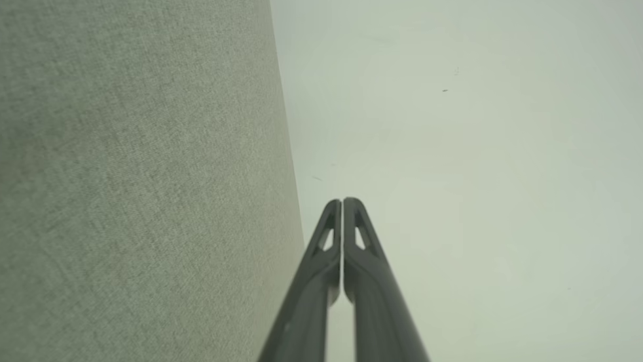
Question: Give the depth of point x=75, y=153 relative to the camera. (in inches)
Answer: 6.0 inches.

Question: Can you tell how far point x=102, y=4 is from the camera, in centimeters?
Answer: 17.1 centimeters.

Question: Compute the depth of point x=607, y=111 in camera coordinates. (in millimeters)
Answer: 491 millimeters.

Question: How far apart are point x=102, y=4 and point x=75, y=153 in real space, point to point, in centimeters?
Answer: 8.0 centimeters.

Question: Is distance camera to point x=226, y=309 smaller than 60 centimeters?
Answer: Yes.

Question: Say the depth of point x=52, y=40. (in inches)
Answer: 5.7 inches.

